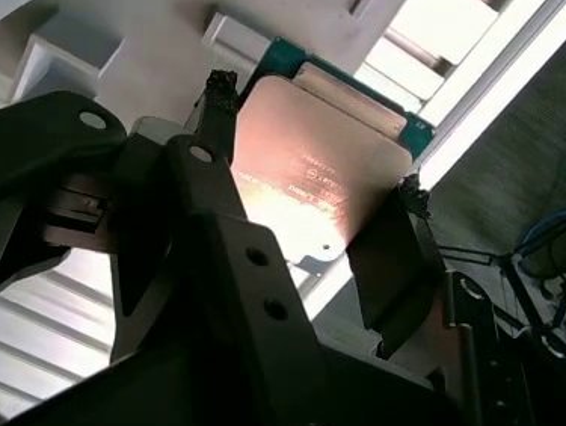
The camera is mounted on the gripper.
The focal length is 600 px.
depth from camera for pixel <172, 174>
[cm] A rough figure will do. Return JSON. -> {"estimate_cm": 10}
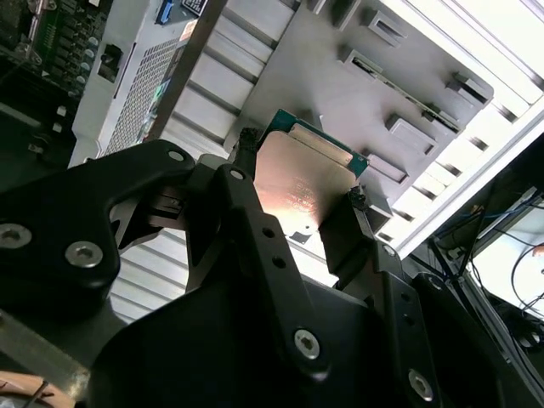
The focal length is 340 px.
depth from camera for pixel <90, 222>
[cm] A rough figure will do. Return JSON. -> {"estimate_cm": 7}
